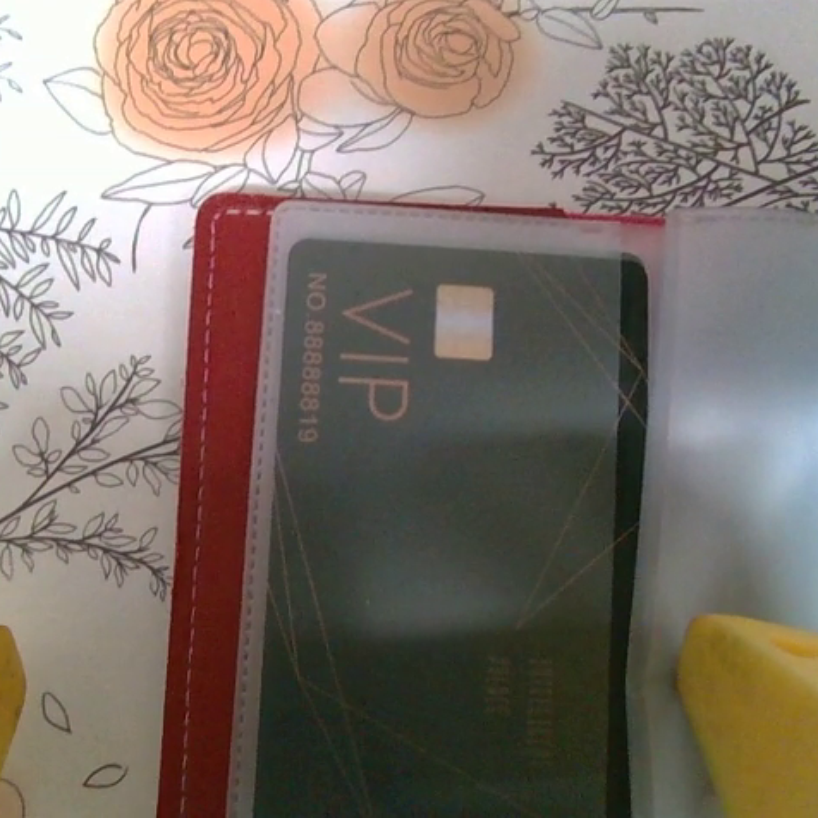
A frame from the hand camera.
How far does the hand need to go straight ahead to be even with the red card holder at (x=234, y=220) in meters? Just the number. 0.037
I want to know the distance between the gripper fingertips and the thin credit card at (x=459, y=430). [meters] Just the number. 0.035
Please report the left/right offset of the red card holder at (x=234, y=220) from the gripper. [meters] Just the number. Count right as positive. -0.018
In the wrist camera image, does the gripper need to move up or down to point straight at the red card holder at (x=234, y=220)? up
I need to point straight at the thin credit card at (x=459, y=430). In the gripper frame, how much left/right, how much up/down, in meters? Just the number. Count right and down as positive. 0.016, -0.026
